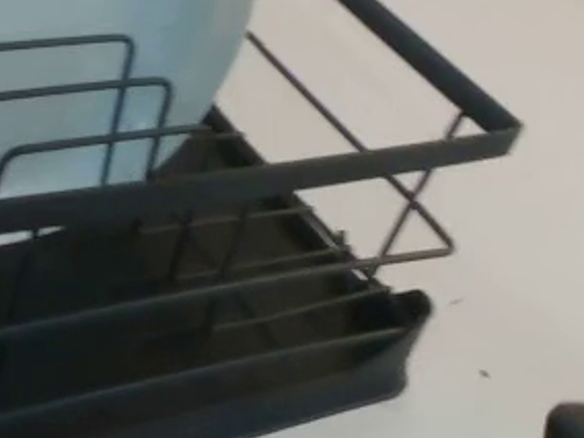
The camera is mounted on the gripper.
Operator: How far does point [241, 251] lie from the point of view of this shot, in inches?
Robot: 20.8 inches
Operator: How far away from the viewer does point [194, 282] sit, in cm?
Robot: 50.2 centimeters
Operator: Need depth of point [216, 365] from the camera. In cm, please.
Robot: 45.3 centimeters
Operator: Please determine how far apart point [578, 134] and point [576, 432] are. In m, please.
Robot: 0.616 meters
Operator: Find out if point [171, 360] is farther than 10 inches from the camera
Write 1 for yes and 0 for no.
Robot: 1
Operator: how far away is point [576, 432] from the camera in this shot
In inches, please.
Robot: 4.3 inches
